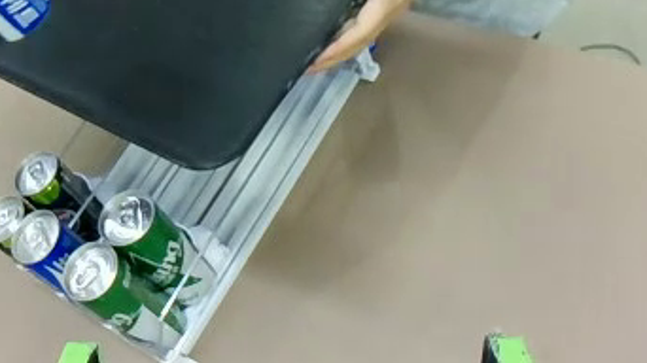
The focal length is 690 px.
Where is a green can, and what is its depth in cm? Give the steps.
Position in the image: (133, 225)
Edges: (137, 268), (177, 226)
Span in pixels = √((177 - 137)² + (268 - 226)²) = 58 px
Actual span ≈ 4.9 cm
Depth = focal length · actual span / span in pixels = 690 · 4.9 / 58 = 58.3 cm
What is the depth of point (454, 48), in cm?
73.1
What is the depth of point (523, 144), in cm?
64.2
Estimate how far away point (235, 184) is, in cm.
70.4
